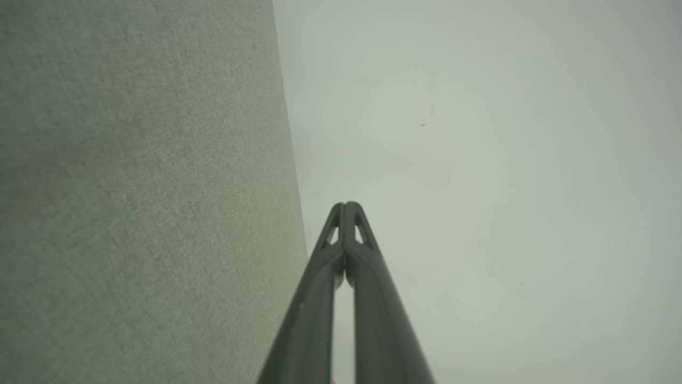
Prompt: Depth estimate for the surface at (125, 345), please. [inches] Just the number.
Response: 5.6

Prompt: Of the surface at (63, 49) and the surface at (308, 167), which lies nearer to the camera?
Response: surface at (63, 49)

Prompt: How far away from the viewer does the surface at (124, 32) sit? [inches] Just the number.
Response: 5.5

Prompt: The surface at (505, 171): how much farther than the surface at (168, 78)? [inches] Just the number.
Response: 13.3

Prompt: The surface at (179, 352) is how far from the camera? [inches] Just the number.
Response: 7.1

